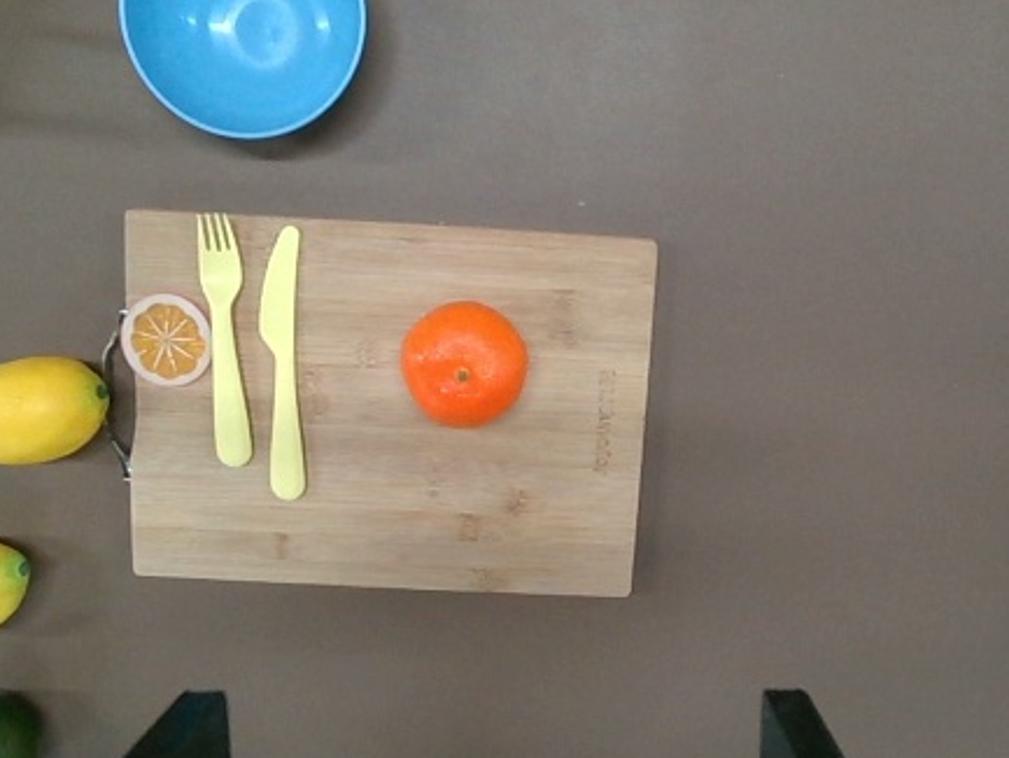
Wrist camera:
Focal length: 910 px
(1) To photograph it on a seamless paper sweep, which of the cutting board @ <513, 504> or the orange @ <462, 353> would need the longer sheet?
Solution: the cutting board
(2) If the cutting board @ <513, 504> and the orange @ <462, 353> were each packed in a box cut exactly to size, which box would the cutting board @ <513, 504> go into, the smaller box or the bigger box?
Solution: the bigger box
